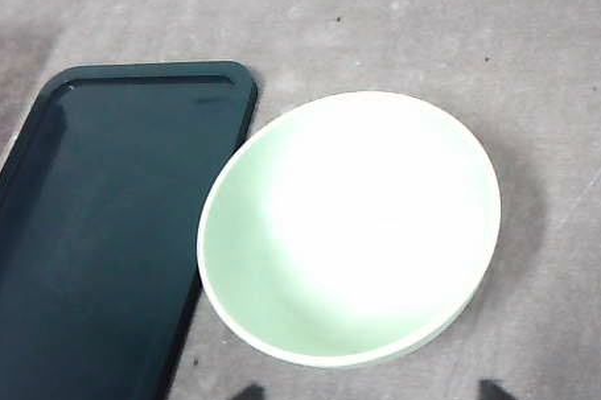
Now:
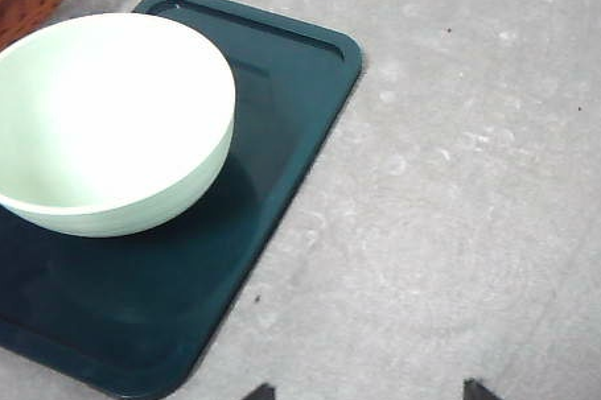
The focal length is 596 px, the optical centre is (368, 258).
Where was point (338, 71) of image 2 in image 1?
[232, 102]
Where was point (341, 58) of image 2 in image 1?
[233, 87]
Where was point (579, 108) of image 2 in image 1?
[486, 59]
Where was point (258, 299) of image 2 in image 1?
[196, 362]
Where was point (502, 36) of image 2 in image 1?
[393, 6]
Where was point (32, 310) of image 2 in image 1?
out of view
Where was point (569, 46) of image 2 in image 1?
out of view
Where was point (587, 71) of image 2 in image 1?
[488, 15]
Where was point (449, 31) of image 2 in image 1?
[339, 19]
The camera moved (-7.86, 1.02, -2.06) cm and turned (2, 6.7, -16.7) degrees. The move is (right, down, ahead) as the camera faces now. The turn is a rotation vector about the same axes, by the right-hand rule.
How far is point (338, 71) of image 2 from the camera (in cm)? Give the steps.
Same point in image 1: (232, 102)
Lens distortion: small
With the camera's turn undone = (232, 102) rotated by (-2, -6.7, 16.7) degrees = (208, 76)
Shift in x = 208 - 338 = -130 px
Pixels from centre = 208 - 368 = -160 px
Depth = (focal length * move right - pixels from centre * move ahead) / shift = (596 * (-7.86) - (-160) * (-2.06)) / (-130) = (-4684.56 - 329.6) / (-130) = -5014.16 / (-130) = 38.6 cm
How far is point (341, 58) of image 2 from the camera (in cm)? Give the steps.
Same point in image 1: (233, 87)
Lens distortion: small
With the camera's turn undone = (233, 87) rotated by (-2, -6.7, 16.7) degrees = (214, 62)
Shift in x = 214 - 341 = -127 px
Pixels from centre = 214 - 368 = -154 px
Depth = (focal length * move right - pixels from centre * move ahead) / shift = (596 * (-7.86) - (-154) * (-2.06)) / (-127) = (-4684.56 - 317.24) / (-127) = -5001.8 / (-127) = 39.4 cm
